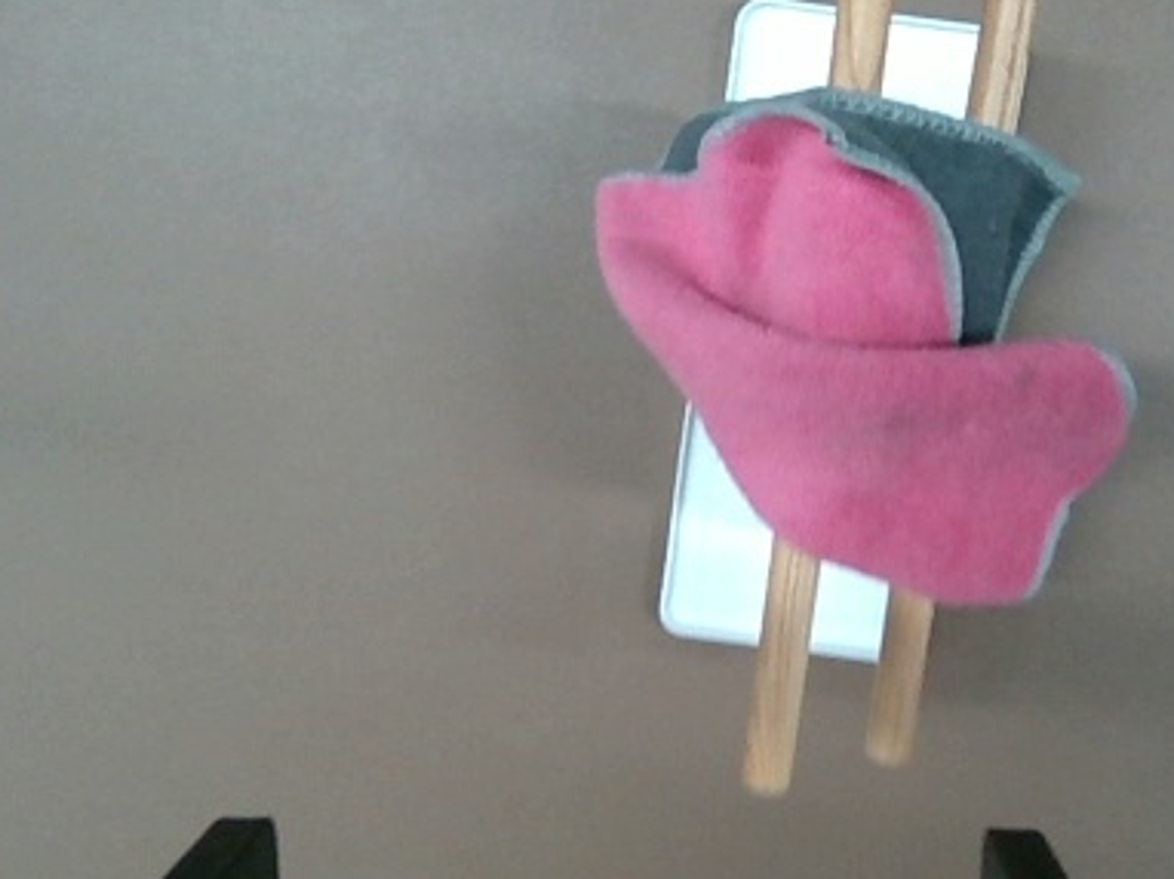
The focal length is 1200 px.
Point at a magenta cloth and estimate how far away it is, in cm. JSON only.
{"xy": [782, 278], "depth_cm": 32.7}
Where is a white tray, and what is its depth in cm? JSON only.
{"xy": [782, 38], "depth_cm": 42.8}
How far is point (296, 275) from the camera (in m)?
0.45
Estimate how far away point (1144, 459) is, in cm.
46.1
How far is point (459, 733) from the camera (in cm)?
48.5
